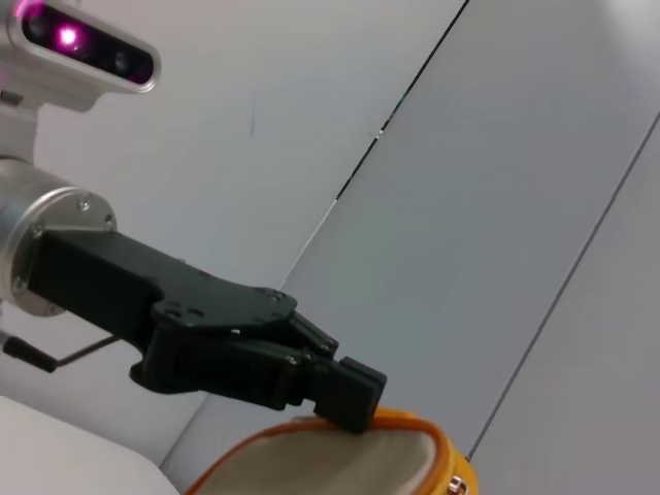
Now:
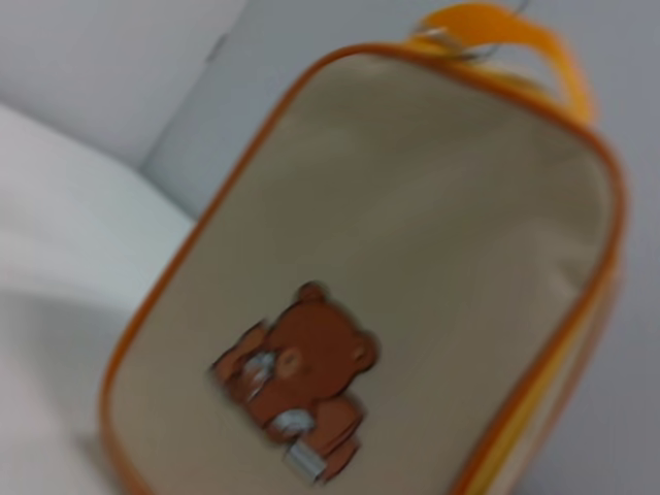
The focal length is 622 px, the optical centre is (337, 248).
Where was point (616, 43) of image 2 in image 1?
out of view
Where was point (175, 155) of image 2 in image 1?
[203, 441]
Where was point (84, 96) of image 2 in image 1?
[113, 383]
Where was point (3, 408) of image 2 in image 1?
out of view
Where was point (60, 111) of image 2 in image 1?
[86, 400]
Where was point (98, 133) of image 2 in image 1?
[124, 420]
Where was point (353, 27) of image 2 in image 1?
[389, 307]
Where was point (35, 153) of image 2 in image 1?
[39, 458]
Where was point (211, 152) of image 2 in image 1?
[240, 439]
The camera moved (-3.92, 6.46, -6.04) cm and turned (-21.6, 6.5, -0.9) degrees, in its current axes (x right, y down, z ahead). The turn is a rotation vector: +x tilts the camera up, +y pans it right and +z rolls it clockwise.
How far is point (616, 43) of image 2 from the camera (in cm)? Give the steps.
In image 1: out of view, so can't triangulate
Depth ≈ 60.3 cm
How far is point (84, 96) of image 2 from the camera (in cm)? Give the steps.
In image 1: (113, 383)
Lens distortion: small
Without the rotation = (113, 383) rotated by (21.6, -6.5, 0.9) degrees = (31, 142)
Disparity in x = 31 − 84 = -53 px
Pixels from centre = 31 − 337 = -306 px
Depth = (focal length × move right − pixels from centre × move ahead) ÷ disparity = (622 × (-3.92) − (-306) × (-6.04)) ÷ (-53) = (-2438.24 − 1848.24) ÷ (-53) = -4286.48 ÷ (-53) = 80.9 cm
